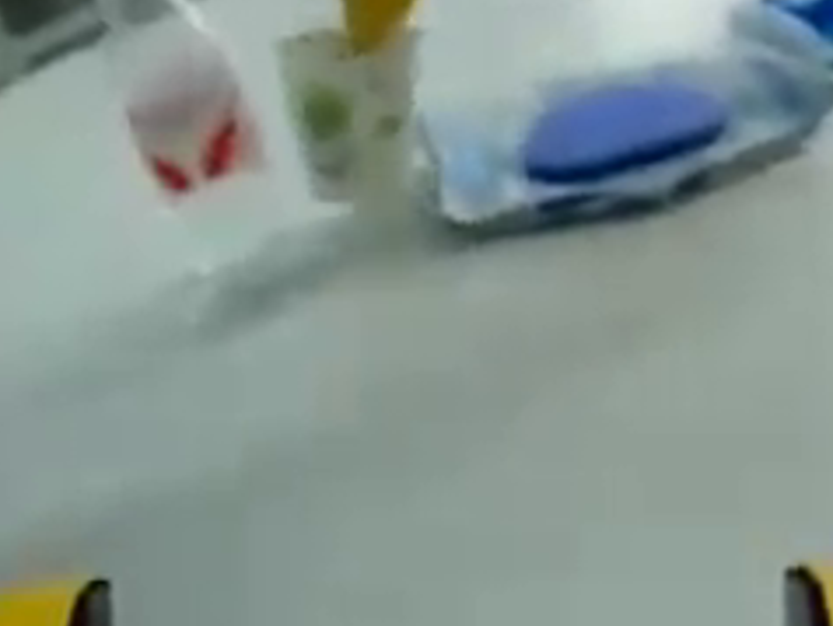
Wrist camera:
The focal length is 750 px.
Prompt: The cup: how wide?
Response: 57mm.

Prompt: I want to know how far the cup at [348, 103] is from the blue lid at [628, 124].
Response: 149mm.

